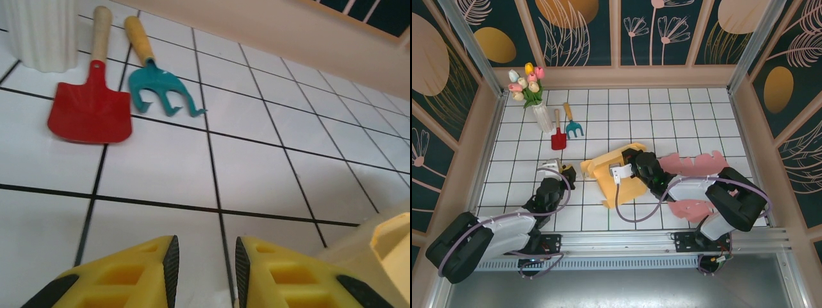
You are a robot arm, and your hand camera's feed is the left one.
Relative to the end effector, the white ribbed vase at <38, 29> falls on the left.
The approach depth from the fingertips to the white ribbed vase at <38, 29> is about 18.2 cm.
